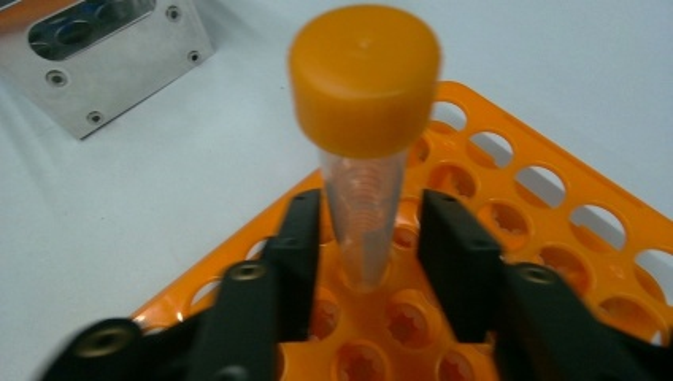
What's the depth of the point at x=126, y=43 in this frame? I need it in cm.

19.1

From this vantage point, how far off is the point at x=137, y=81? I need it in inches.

8.2

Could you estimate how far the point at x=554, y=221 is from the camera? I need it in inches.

4.6

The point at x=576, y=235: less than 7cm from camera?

no

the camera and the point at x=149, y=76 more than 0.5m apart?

no

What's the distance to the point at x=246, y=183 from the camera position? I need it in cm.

18.7

